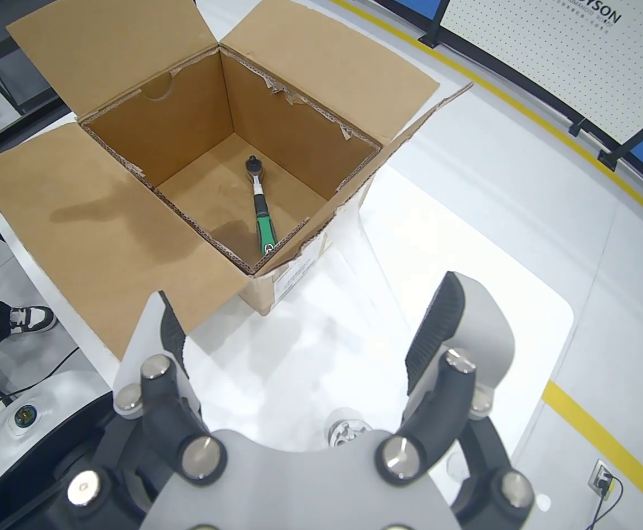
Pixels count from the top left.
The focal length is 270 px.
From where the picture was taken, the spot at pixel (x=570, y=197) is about 148 centimetres away.
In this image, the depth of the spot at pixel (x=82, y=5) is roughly 27 centimetres.
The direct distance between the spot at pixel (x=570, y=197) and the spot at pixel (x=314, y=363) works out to 190 centimetres.
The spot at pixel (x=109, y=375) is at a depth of 34 centimetres.
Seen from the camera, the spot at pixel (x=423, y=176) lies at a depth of 138 centimetres.
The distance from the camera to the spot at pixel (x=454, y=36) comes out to 178 centimetres.
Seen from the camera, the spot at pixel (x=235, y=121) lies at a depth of 48 centimetres.
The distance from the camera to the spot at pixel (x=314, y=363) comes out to 38 centimetres.
